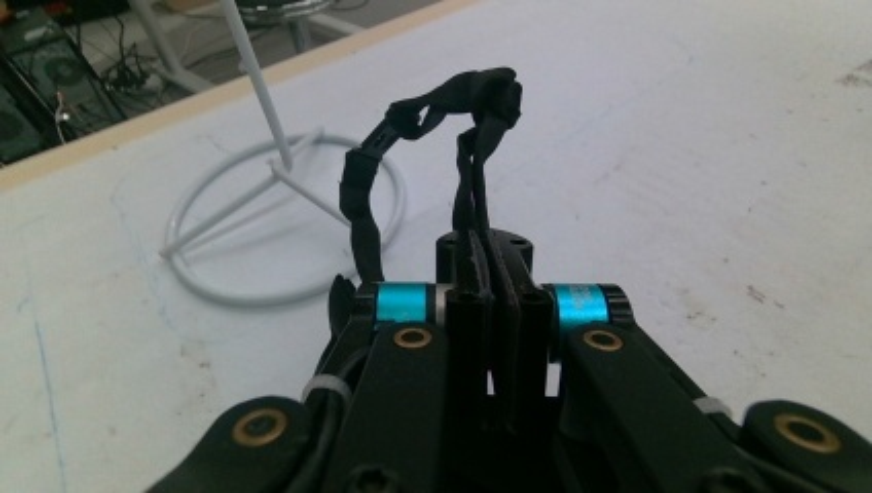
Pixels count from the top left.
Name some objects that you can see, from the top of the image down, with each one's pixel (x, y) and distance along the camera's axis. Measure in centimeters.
black computer tower: [44, 56]; 120.2 cm
white wire stand: [175, 241]; 24.7 cm

